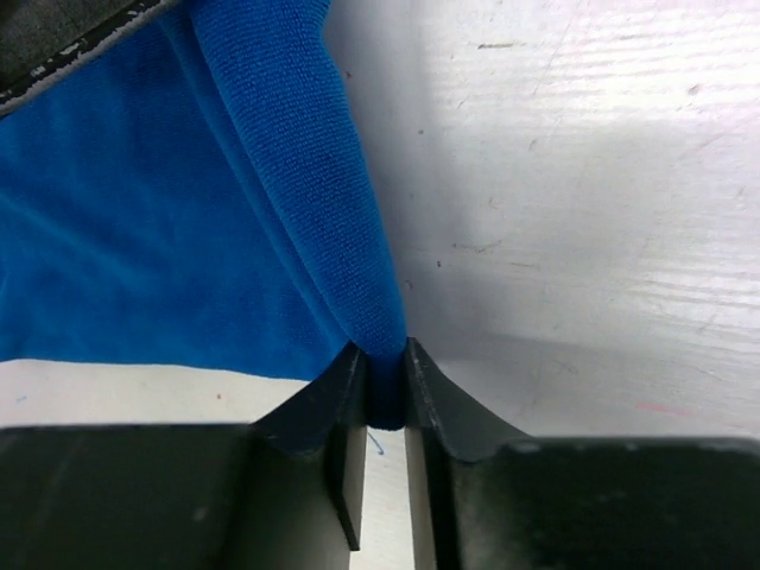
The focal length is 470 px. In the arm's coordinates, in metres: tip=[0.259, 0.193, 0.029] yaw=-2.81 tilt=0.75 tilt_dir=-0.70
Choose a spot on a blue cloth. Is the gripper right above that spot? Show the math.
Blue cloth: pixel (191, 220)
Spot straight below the gripper: (411, 329)
Gap right in the picture ~ -0.088 m
Gap up in the picture ~ 0.038 m
Picture right, in the arm's axes = (cos(yaw), sin(yaw)) = (cos(-2.81), sin(-2.81)) = (-0.946, -0.326)
Picture up, in the arm's axes = (-sin(yaw), cos(yaw)) = (0.326, -0.946)
Move = gap right * picture right + gap up * picture up = -0.088 * (-0.946, -0.326) + 0.038 * (0.326, -0.946) = (0.096, -0.007) m
New position = tip + move = (0.259, 0.193) + (0.096, -0.007) = (0.355, 0.186) m
Distance to move = sqrt(0.096**2 + (-0.007)**2) = 0.096 m
Lined up (within 0.02 m)? 0.096 >= 0.02, so no
